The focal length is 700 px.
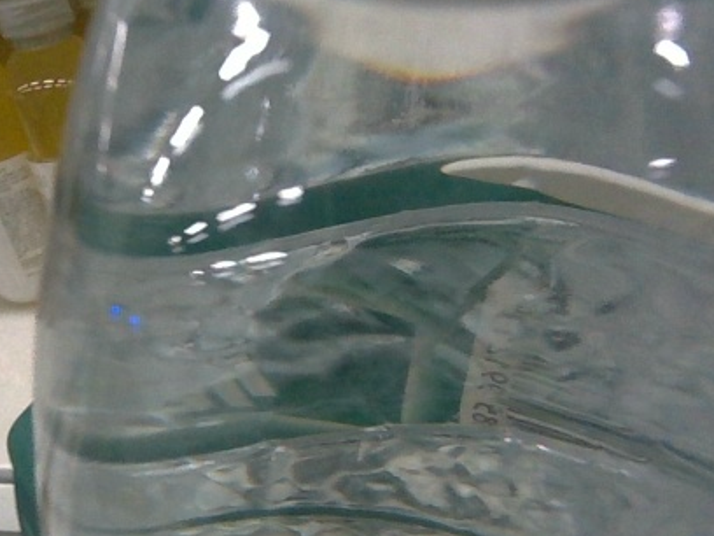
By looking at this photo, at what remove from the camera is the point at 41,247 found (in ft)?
1.42

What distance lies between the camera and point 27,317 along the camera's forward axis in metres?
0.44

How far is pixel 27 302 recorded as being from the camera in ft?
1.47

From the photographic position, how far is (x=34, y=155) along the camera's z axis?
397 millimetres

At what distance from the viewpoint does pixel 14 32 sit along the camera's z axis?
37.3cm

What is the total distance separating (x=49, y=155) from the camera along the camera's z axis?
1.282 feet
